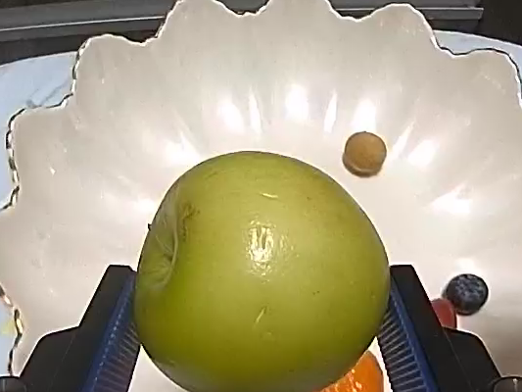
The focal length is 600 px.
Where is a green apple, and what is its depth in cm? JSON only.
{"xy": [262, 280], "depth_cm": 9.2}
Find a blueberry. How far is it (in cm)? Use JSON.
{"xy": [469, 293], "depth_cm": 27.1}
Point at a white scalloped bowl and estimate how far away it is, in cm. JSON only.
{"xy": [480, 183], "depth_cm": 31.6}
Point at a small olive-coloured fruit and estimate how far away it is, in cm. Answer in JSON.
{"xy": [365, 152], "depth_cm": 32.6}
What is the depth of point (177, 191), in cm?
10.7
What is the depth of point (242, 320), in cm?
9.0
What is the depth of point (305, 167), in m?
0.111
